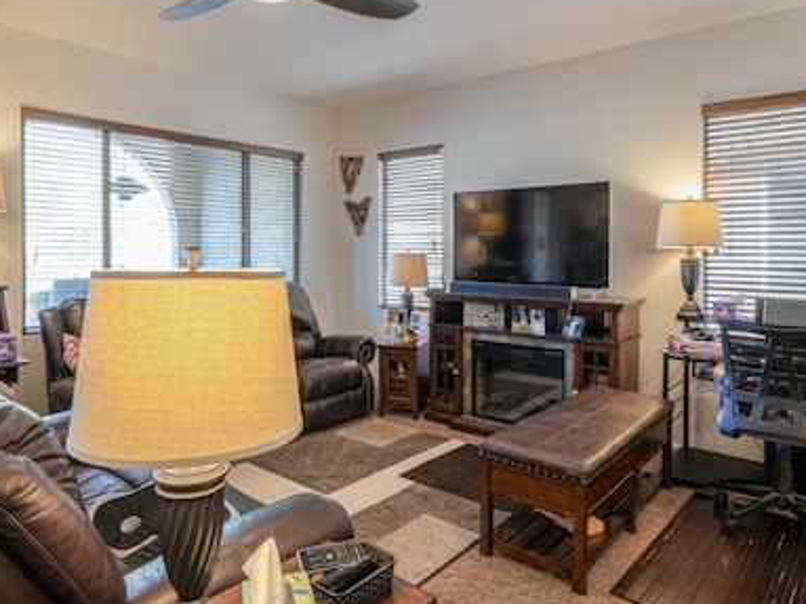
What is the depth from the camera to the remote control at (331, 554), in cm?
132.4
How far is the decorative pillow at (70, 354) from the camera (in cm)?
358.0
